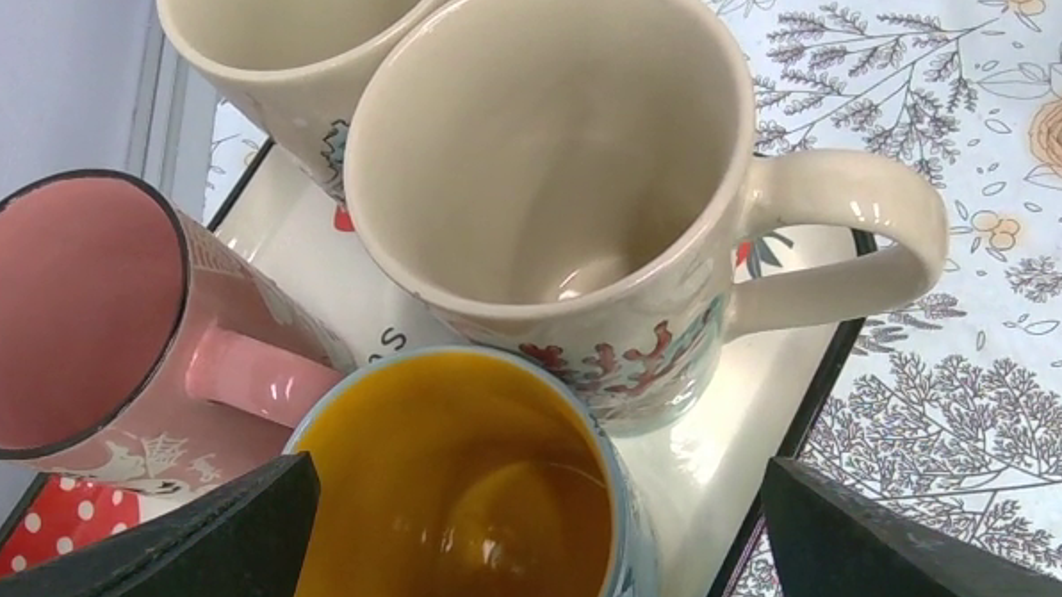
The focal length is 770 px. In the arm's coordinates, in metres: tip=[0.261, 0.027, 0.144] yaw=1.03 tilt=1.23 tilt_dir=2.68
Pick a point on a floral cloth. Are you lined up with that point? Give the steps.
Floral cloth: pixel (1045, 416)
Where the gripper would land if lowered straight down: (615, 555)
Offset right in the picture ≈ 0.147 m
Offset up in the picture ≈ 0.044 m
Picture right, in the arm's axes = (cos(yaw), sin(yaw)) = (cos(1.03), sin(1.03)) = (0.515, 0.857)
Picture up, in the arm's axes = (-sin(yaw), cos(yaw)) = (-0.857, 0.515)
Move = offset right · picture right + offset up · picture up = 0.147 · (0.515, 0.857) + 0.044 · (-0.857, 0.515) = (0.038, 0.149) m
New position = tip + move = (0.261, 0.027) + (0.038, 0.149) = (0.299, 0.176) m
Length of the move = √(0.038² + 0.149²) = 0.154 m
Lined up (within 0.02 m)? 0.154 ≥ 0.02, so no
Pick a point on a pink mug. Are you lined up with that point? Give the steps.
Pink mug: pixel (120, 360)
Where the gripper would land if lowered straight down: (615, 555)
Offset right in the picture ≈ -0.171 m
Offset up in the picture ≈ 0.067 m
Picture right, in the arm's axes = (cos(yaw), sin(yaw)) = (cos(1.03), sin(1.03)) = (0.515, 0.857)
Picture up, in the arm's axes = (-sin(yaw), cos(yaw)) = (-0.857, 0.515)
Move = offset right · picture right + offset up · picture up = -0.171 · (0.515, 0.857) + 0.067 · (-0.857, 0.515) = (-0.145, -0.112) m
New position = tip + move = (0.261, 0.027) + (-0.145, -0.112) = (0.116, -0.085) m
Length of the move = √((-0.145)² + (-0.112)²) = 0.183 m
Lined up (within 0.02 m)? 0.183 ≥ 0.02, so no
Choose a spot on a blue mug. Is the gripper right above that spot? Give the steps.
Blue mug: pixel (478, 585)
Where the gripper would land if lowered straight down: (615, 555)
Offset right in the picture ≈ -0.049 m
Offset up in the picture ≈ -0.008 m
Picture right, in the arm's axes = (cos(yaw), sin(yaw)) = (cos(1.03), sin(1.03)) = (0.515, 0.857)
Picture up, in the arm's axes = (-sin(yaw), cos(yaw)) = (-0.857, 0.515)
Move = offset right · picture right + offset up · picture up = -0.049 · (0.515, 0.857) + (-0.008) · (-0.857, 0.515) = (-0.018, -0.046) m
New position = tip + move = (0.261, 0.027) + (-0.018, -0.046) = (0.243, -0.019) m
Length of the move = √((-0.018)² + (-0.046)²) = 0.049 m
Lined up (within 0.02 m)? 0.049 ≥ 0.02, so no
